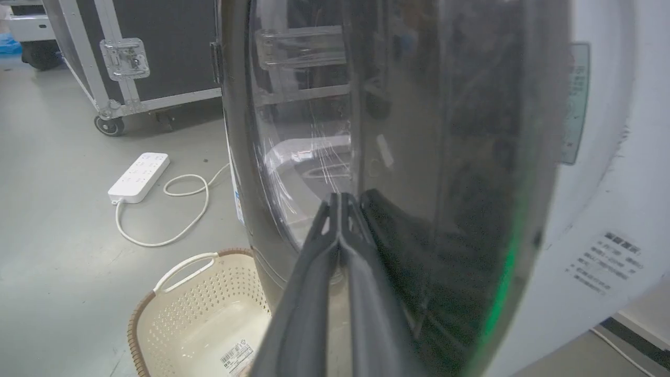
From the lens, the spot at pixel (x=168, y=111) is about 107.1 centimeters away.
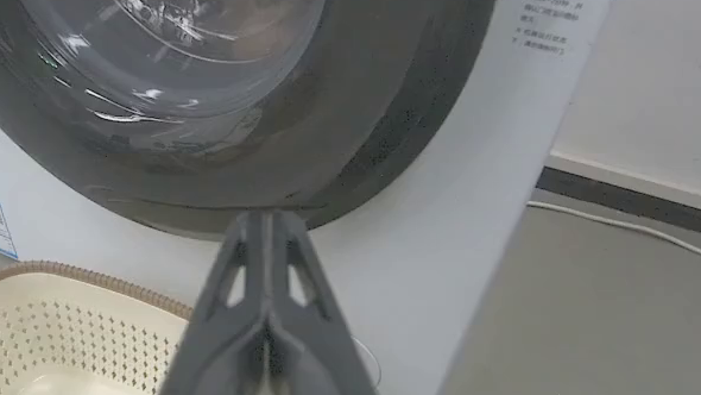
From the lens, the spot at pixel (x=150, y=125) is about 45.3 centimeters away.
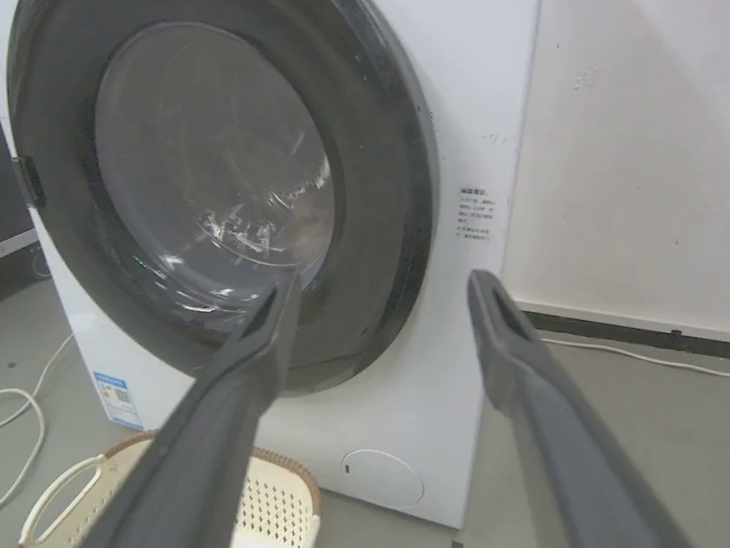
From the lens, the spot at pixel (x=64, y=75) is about 42.0 centimeters away.
